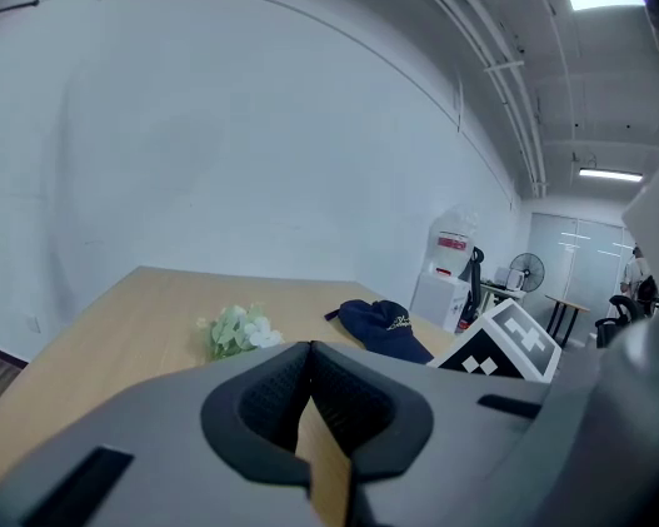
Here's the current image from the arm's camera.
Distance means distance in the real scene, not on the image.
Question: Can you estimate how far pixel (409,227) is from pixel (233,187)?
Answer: 1.12 m

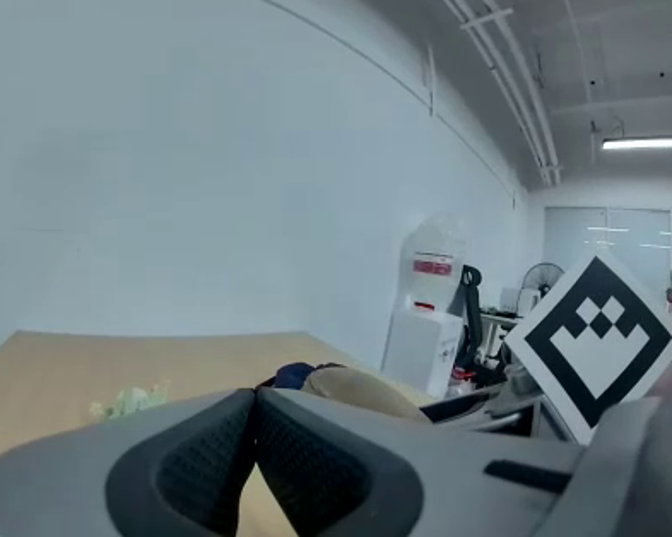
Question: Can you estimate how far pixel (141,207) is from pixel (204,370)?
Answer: 0.53 m

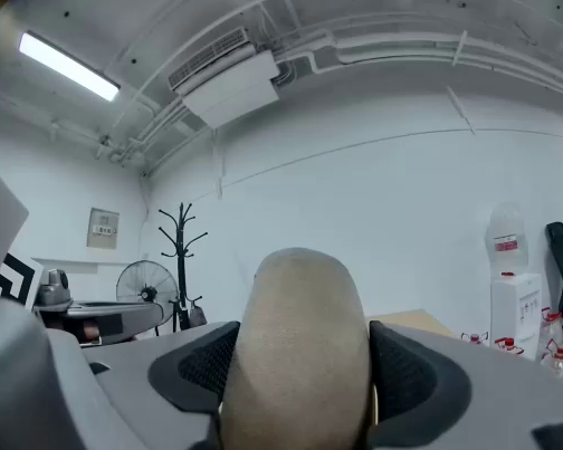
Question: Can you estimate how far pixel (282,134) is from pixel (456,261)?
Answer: 2.13 m

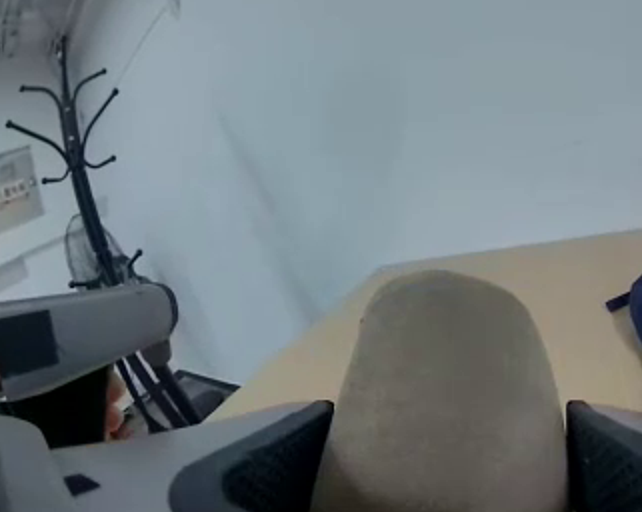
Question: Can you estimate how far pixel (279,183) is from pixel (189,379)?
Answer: 2.46 m

